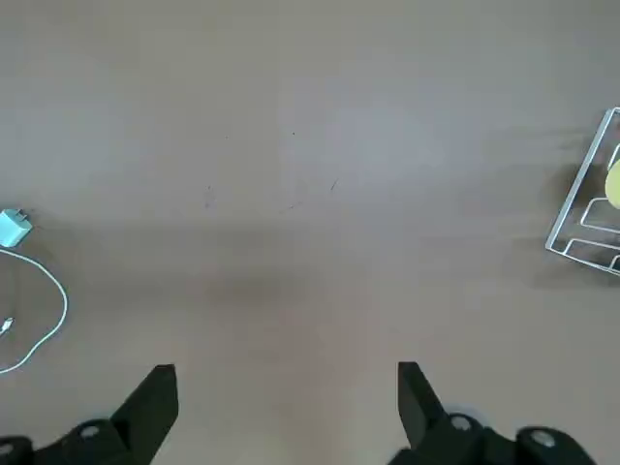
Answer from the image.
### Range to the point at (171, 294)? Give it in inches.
About 24.0 in from the camera.

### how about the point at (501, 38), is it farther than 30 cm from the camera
Yes

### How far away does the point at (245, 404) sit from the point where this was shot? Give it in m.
The depth is 0.632 m.

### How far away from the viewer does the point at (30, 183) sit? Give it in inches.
That's 23.2 in.

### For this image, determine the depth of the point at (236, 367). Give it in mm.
Estimated at 623 mm.

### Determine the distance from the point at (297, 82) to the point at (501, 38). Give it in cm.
Around 30.6 cm.

